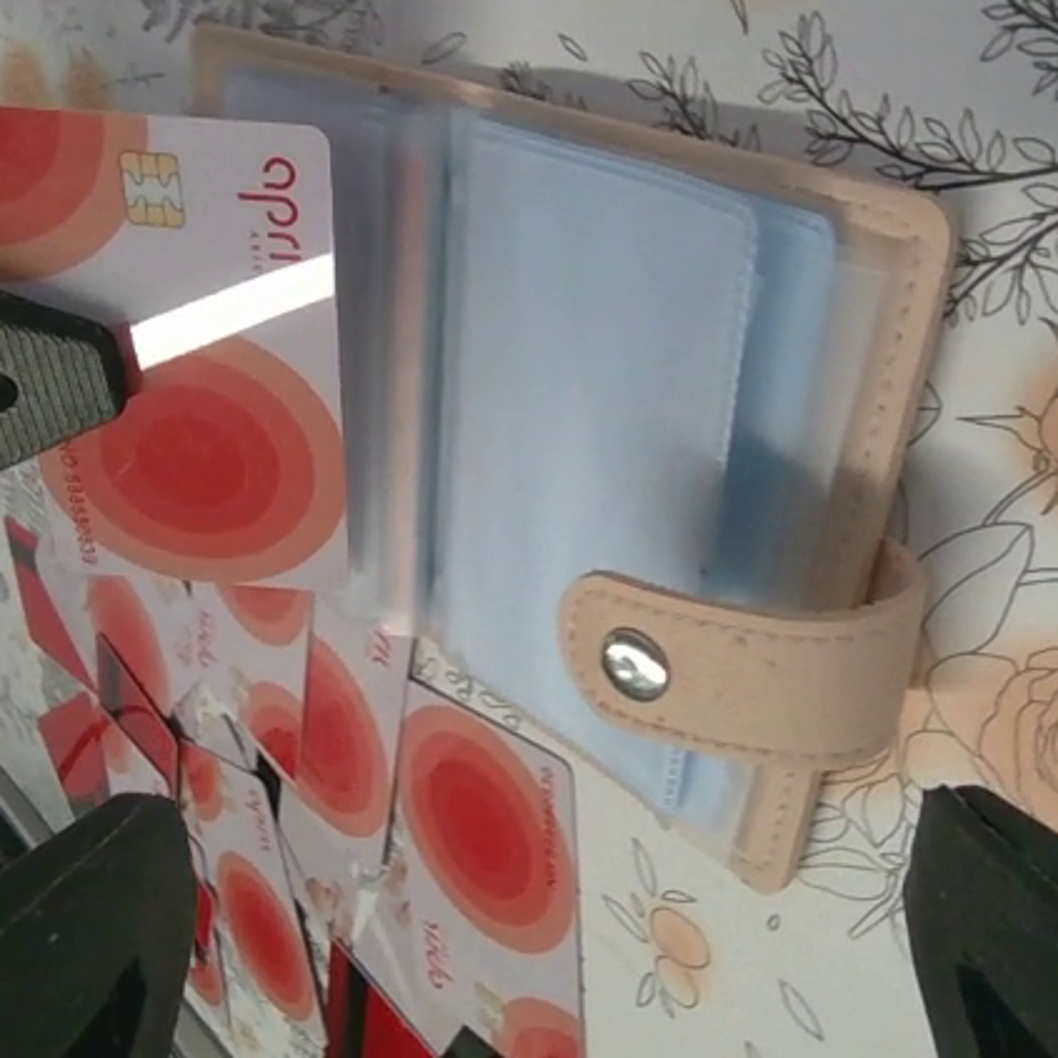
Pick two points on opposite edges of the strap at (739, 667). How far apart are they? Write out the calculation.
True size: about 4.2 cm
Edges: (578, 684), (916, 650)
Size in the image = sqrt((916 - 578)^2 + (684 - 650)^2) = 340 px
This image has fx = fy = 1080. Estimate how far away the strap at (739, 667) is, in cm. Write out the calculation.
Depth = focal length * true size / size in the image = 1080 * 4.2 / 340 = 13.3 cm
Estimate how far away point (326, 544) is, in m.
0.186
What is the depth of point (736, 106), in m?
0.133
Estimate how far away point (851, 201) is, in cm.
12.1
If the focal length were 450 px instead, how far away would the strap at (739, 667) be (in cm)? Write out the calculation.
Depth = focal length * true size / size in the image = 450 * 4.2 / 340 = 5.6 cm
